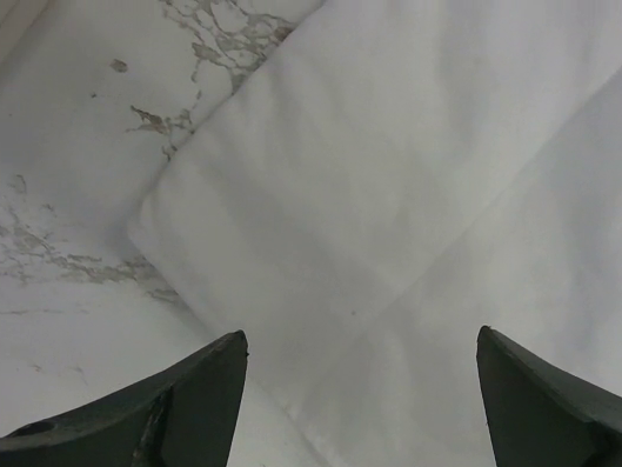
(1) If you want to line up with the cloth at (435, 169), is it a left or a right move? Use a full sentence.
Solution: To line up with the cloth, the gripper must shift right.
